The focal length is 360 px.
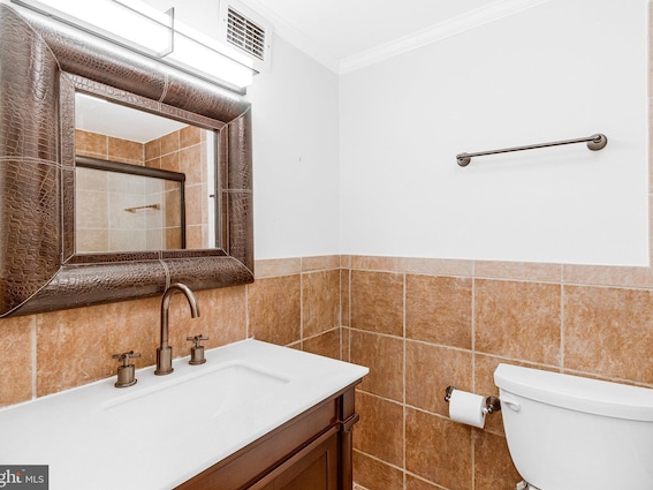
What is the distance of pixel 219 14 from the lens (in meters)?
1.30

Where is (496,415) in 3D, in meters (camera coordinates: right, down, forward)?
(0.69, 0.69, 1.41)

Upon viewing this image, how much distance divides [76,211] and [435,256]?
1321 millimetres

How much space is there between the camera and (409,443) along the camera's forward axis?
65.6 inches

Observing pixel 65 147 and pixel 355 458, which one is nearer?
pixel 65 147

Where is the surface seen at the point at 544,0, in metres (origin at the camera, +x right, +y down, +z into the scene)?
(0.82, -0.91, 1.31)

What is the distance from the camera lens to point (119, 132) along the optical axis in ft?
3.51

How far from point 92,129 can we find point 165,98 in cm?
24

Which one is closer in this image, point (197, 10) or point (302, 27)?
point (197, 10)

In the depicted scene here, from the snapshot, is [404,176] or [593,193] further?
[404,176]

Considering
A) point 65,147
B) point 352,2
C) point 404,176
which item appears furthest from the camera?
point 404,176

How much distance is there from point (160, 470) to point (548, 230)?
4.57 feet

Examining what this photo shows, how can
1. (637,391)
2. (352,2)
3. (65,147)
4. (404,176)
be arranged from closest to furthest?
(65,147), (637,391), (352,2), (404,176)

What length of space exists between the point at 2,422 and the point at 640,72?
2.02 m

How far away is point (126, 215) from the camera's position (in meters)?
1.08

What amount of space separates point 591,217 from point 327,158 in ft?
3.84

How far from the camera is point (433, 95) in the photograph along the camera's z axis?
1598mm

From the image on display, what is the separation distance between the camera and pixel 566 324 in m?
1.27

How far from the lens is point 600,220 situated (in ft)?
3.99

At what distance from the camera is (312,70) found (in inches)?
68.6

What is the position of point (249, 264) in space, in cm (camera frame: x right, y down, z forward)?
(-29, 7, 137)

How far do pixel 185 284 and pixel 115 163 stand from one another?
1.37 ft

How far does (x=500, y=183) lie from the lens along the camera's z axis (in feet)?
4.66
